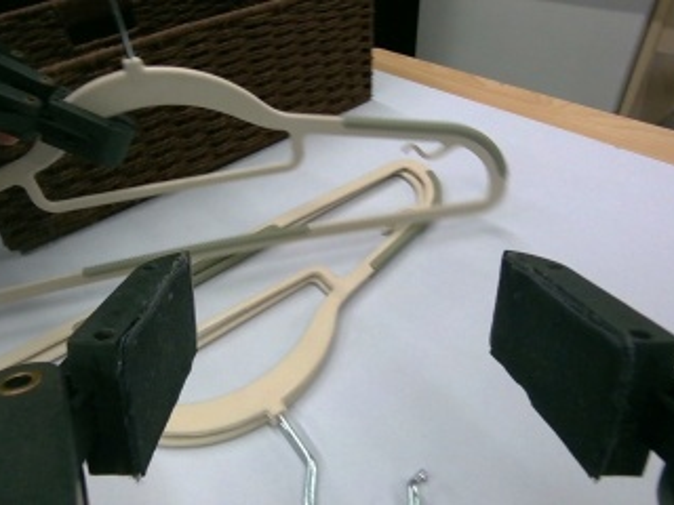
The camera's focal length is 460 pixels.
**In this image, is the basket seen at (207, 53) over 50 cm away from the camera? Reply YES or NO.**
NO

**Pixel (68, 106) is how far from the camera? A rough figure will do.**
21 cm

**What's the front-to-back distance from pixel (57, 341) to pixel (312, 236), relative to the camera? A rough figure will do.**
6 cm

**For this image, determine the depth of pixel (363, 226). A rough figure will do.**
33 cm

